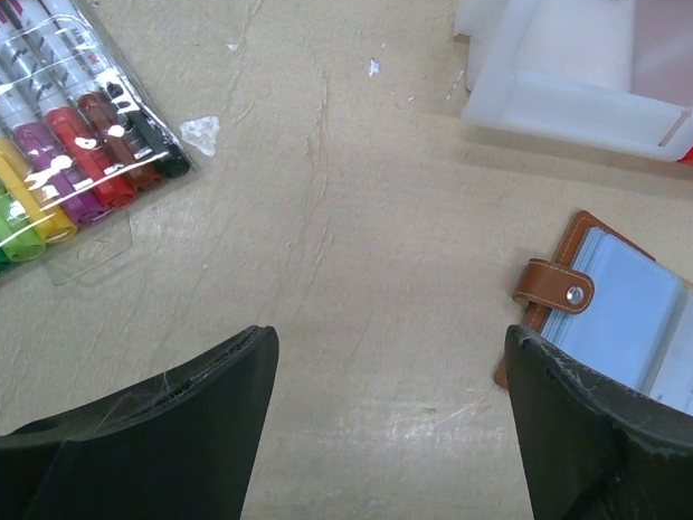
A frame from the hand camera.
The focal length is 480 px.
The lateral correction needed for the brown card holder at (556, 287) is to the right.
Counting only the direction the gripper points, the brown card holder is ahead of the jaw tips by 66mm.
